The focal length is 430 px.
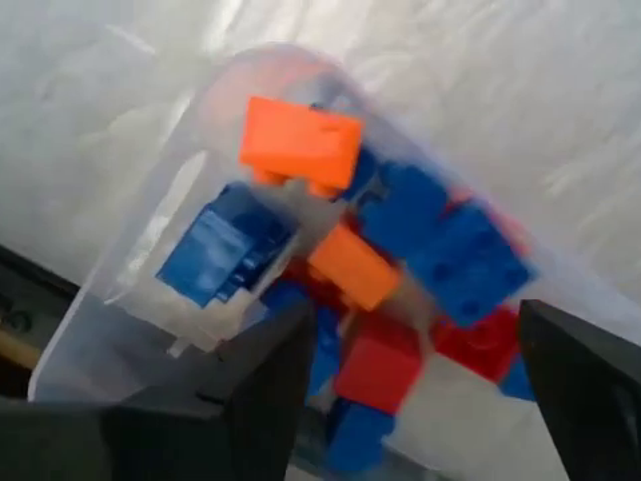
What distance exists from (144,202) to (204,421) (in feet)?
0.530

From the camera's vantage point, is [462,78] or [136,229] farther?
[136,229]

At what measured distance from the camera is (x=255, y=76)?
183 mm

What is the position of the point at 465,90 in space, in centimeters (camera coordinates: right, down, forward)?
(6.1, -6.3, 17.7)

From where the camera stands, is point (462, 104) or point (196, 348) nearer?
point (462, 104)

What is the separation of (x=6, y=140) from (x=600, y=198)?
0.858 feet

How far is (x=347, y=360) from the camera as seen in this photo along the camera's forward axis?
0.555 feet

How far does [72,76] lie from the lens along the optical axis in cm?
18.8

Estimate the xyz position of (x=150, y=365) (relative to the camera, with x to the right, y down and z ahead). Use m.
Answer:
(-0.075, 0.056, 0.199)

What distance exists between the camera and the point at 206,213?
0.473 feet

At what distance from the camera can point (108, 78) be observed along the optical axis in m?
0.187

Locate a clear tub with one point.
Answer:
(134,307)

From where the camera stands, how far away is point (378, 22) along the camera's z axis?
17.3cm

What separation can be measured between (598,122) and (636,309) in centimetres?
9.4

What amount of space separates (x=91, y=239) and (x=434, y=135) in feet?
0.526

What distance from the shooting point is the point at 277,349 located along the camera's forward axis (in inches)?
3.10

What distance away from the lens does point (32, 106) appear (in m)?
0.192
